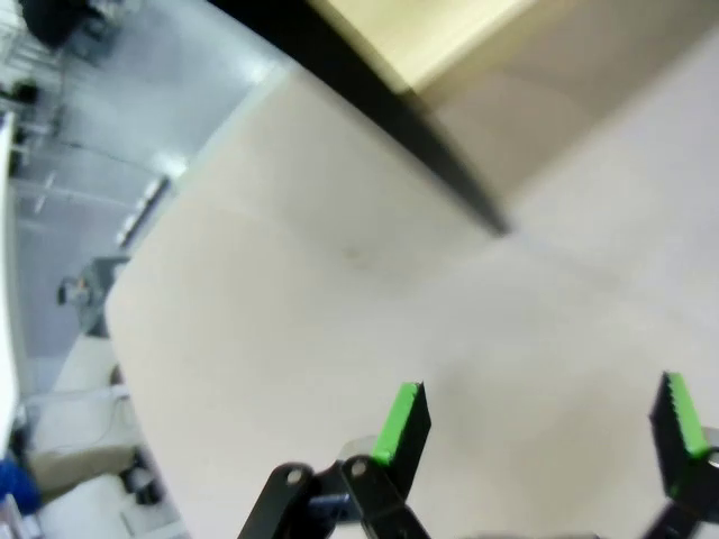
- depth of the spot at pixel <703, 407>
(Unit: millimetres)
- Estimated at 178 millimetres.
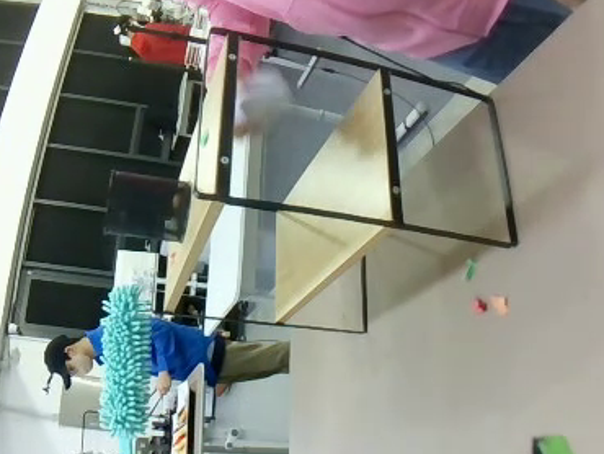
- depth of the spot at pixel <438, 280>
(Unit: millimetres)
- Estimated at 774 millimetres.
